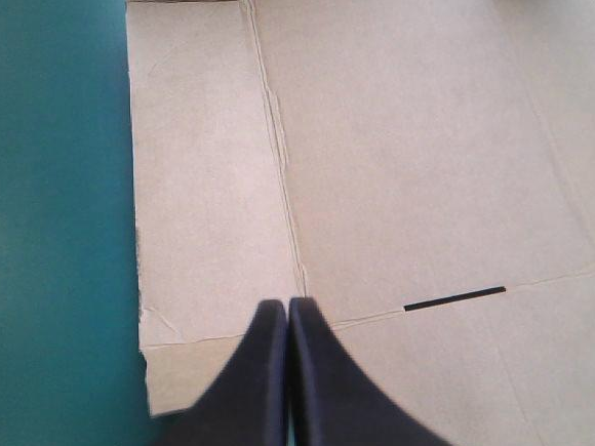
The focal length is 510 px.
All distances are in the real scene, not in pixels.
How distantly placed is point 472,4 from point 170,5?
0.875 feet

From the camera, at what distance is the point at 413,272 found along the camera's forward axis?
1.066 ft

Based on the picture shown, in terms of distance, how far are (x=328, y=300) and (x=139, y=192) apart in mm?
143

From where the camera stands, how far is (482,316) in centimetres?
31.6

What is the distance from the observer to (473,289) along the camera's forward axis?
0.323 m

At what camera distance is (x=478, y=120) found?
39.3 cm

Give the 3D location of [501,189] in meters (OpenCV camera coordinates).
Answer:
(0.143, -0.024, 0.364)

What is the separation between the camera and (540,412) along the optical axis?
0.292 m

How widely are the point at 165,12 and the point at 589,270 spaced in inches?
14.56

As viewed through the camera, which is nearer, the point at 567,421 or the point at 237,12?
the point at 567,421

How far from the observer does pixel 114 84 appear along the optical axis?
1.225 ft

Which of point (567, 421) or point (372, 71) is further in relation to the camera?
point (372, 71)

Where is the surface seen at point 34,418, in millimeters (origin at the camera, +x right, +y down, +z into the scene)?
(-134, 100, 262)

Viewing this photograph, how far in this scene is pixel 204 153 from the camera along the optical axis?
35.2 centimetres

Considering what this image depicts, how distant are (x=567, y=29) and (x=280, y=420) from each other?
0.493 meters

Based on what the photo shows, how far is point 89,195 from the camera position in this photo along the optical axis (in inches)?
12.86

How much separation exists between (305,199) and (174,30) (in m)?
0.187

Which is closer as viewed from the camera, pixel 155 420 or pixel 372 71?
pixel 155 420

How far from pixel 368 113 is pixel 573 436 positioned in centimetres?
24.2

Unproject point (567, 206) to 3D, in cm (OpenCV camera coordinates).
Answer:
(18.8, -1.2, 36.2)

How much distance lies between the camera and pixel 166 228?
1.056 feet
